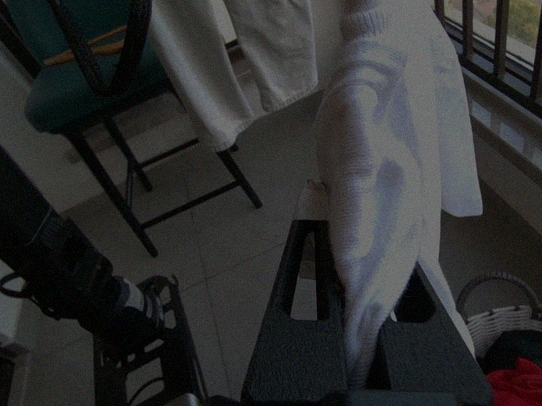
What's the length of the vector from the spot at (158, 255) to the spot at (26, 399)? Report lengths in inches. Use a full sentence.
The segment joining the spot at (158, 255) and the spot at (26, 399) has a length of 22.9 inches.

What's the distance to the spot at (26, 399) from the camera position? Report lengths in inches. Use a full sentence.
As far as I can tell, the spot at (26, 399) is 51.3 inches from the camera.

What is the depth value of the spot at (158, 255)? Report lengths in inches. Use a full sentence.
The spot at (158, 255) sits 59.8 inches from the camera.

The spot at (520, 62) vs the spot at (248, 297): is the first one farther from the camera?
nope

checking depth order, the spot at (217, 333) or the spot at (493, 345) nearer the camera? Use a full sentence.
Comparing how far the spot at (217, 333) and the spot at (493, 345) are from the camera, the nearer is the spot at (493, 345).

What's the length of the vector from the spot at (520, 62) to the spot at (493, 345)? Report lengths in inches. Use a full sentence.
Measured in 3D, the distance from the spot at (520, 62) to the spot at (493, 345) is 30.1 inches.

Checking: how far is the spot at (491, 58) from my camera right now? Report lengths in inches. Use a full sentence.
The spot at (491, 58) has a depth from the camera of 42.3 inches.

